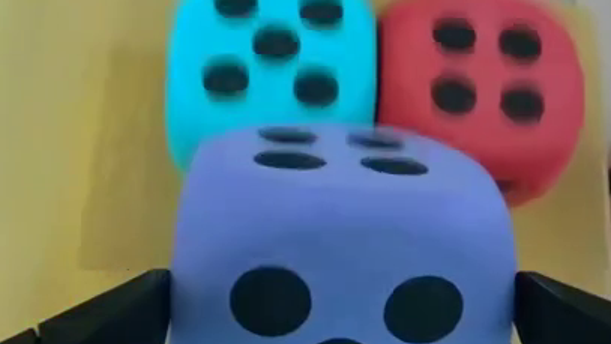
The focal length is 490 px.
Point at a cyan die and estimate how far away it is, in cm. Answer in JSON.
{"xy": [272, 48], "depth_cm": 18.1}
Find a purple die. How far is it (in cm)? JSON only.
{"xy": [343, 266], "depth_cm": 9.9}
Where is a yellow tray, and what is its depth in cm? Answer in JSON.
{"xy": [62, 187], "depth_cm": 24.7}
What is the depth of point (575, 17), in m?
0.286
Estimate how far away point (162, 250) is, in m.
0.242
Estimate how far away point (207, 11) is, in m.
0.186
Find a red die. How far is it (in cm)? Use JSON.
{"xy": [482, 75], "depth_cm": 18.3}
